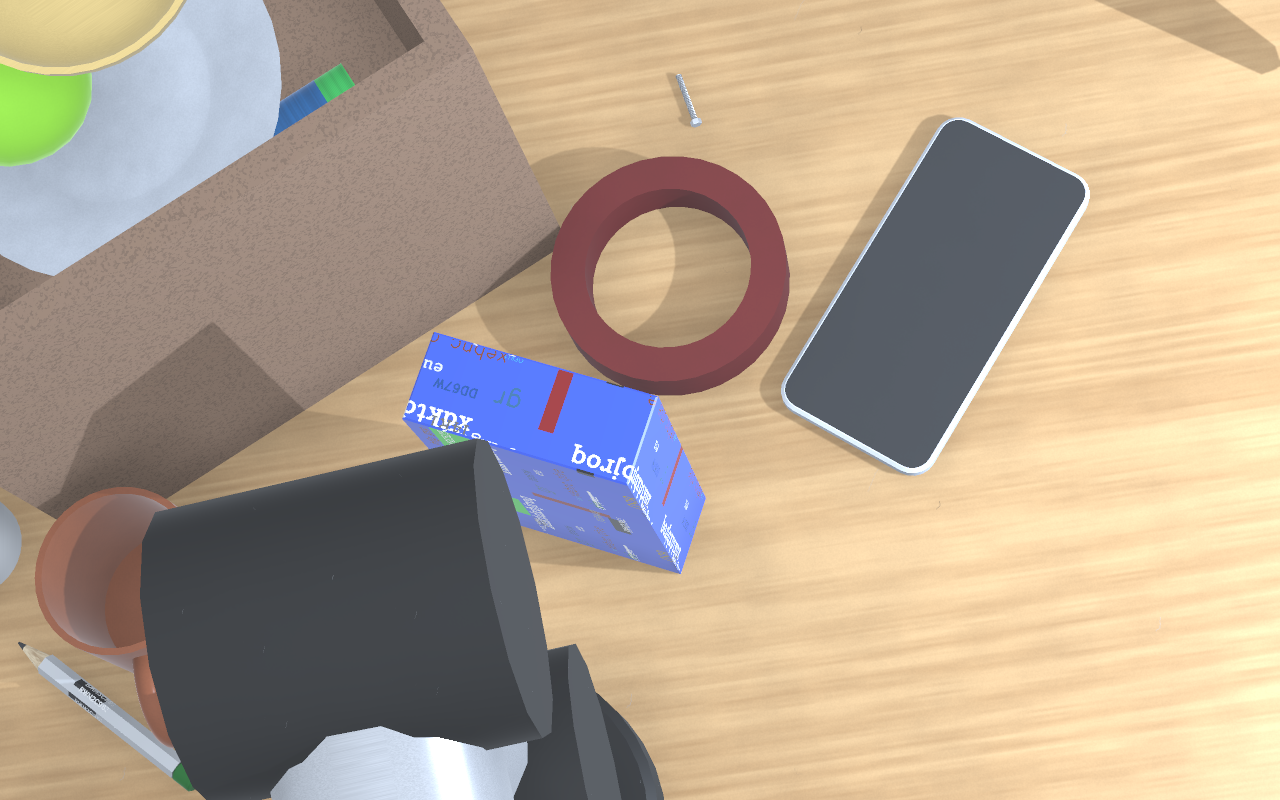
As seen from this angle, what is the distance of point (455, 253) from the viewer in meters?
1.02

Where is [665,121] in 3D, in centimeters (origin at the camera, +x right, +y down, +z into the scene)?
(1.2, -13.2, 108.8)

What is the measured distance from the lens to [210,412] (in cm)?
101.6

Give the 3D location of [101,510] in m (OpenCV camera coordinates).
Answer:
(-0.235, 0.048, 1.004)

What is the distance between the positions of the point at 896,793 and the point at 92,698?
36.3 cm

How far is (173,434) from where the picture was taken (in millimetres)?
1014

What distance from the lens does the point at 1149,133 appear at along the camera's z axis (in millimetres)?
1054

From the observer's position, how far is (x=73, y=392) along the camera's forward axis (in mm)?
925

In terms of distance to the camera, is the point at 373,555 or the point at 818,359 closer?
the point at 373,555

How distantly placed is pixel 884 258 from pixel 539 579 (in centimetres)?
21.4

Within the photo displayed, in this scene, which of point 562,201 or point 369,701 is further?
point 562,201

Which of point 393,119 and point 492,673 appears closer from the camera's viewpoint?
point 492,673

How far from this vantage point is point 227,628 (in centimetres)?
74.3

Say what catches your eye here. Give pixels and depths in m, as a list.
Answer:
- box (565, 448): 0.871 m

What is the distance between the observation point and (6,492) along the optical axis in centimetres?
108.2

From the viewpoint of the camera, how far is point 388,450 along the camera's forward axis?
1.06 m

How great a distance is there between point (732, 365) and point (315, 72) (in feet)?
0.85

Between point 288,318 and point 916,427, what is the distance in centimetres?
28.0
